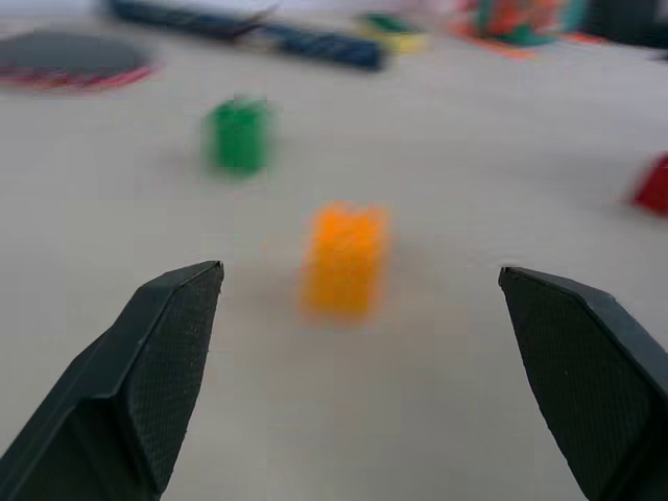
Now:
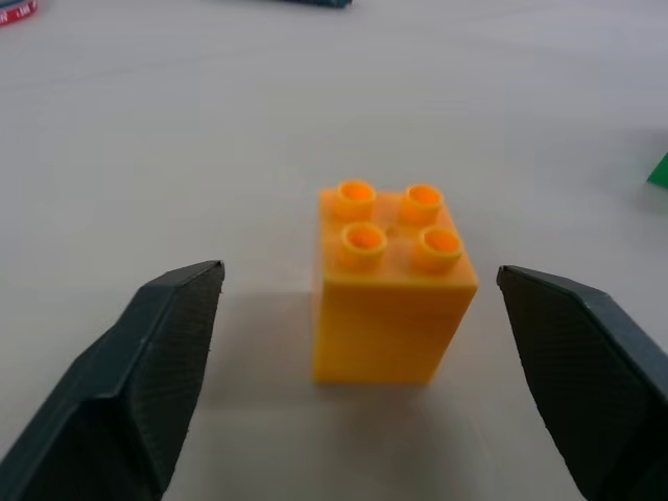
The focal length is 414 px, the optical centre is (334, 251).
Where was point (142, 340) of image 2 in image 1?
on the gripper
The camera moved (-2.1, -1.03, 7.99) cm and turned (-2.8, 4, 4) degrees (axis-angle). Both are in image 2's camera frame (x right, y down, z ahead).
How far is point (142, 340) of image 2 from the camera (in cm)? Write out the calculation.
Match in image 1: it moves with the camera, so can't triangulate
Depth ≈ 6.1 cm
